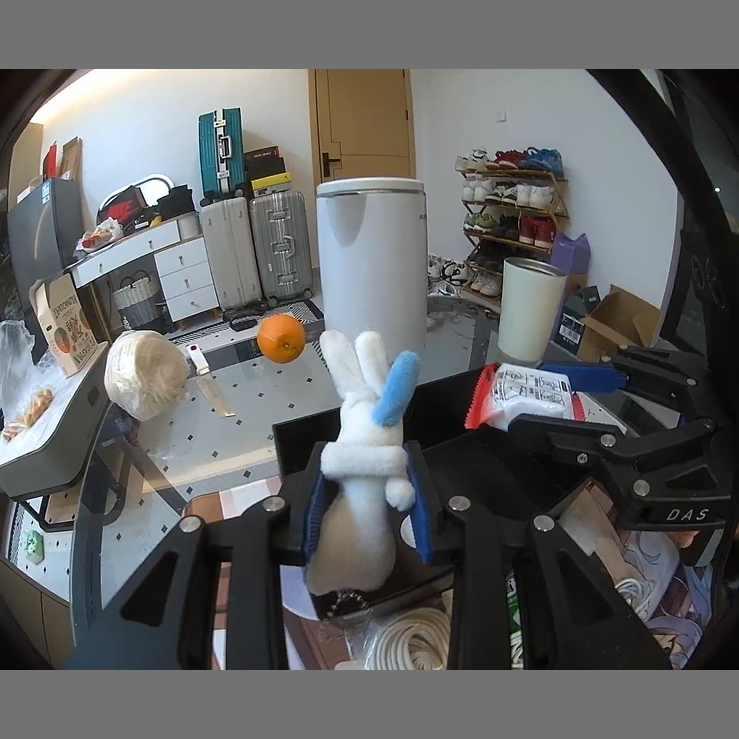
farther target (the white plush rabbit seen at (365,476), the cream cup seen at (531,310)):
The cream cup.
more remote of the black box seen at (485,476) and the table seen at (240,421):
The table.
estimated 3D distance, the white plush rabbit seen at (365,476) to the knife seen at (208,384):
12.6 in.
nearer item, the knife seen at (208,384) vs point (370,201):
Point (370,201).
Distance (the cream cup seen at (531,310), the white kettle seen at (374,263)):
7.6 in.
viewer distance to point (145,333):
11.1 in.
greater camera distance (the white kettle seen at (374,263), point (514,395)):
The white kettle seen at (374,263).
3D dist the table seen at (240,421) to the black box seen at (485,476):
9.7 in.
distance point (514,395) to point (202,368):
15.4 in.
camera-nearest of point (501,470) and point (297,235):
Point (501,470).
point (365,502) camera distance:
3.7 in.
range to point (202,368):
14.2 in.
